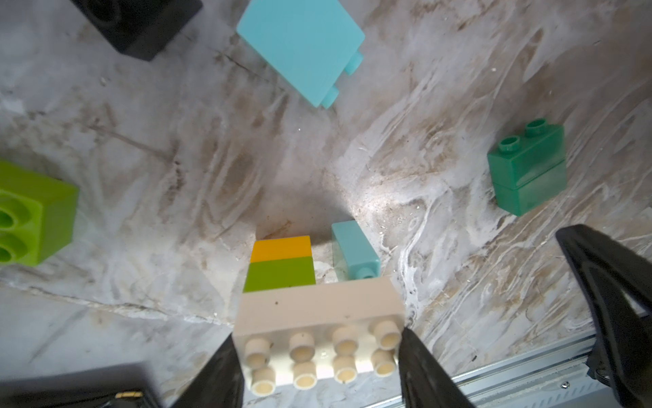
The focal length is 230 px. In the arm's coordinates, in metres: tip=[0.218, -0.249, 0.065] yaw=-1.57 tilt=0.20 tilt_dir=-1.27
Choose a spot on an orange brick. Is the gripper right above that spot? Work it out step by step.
Orange brick: pixel (281, 248)
Where the gripper would land: (322, 341)
Error right in the image ≈ -0.014 m
Error up in the image ≈ 0.020 m
Image right, in the arm's axes = (cos(yaw), sin(yaw)) = (cos(-1.57), sin(-1.57)) = (0.001, -1.000)
Image up, in the arm's axes = (-sin(yaw), cos(yaw)) = (1.000, 0.001)
Move = error right · image right + error up · image up = -0.014 · (0.001, -1.000) + 0.020 · (1.000, 0.001) = (0.020, 0.014) m
Target = tip + move = (0.218, -0.249) + (0.020, 0.014) = (0.238, -0.235) m
Length of the move = √(0.020² + 0.014²) = 0.024 m
Lined up (within 0.02 m)? 0.024 ≥ 0.02, so no
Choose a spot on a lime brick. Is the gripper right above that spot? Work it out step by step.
Lime brick: pixel (279, 273)
Where the gripper would land: (322, 341)
Error right in the image ≈ -0.016 m
Error up in the image ≈ 0.019 m
Image right, in the arm's axes = (cos(yaw), sin(yaw)) = (cos(-1.57), sin(-1.57)) = (0.001, -1.000)
Image up, in the arm's axes = (-sin(yaw), cos(yaw)) = (1.000, 0.001)
Move = error right · image right + error up · image up = -0.016 · (0.001, -1.000) + 0.019 · (1.000, 0.001) = (0.019, 0.016) m
Target = tip + move = (0.218, -0.249) + (0.019, 0.016) = (0.237, -0.233) m
Length of the move = √(0.019² + 0.016²) = 0.025 m
Lined up (within 0.02 m)? 0.025 ≥ 0.02, so no
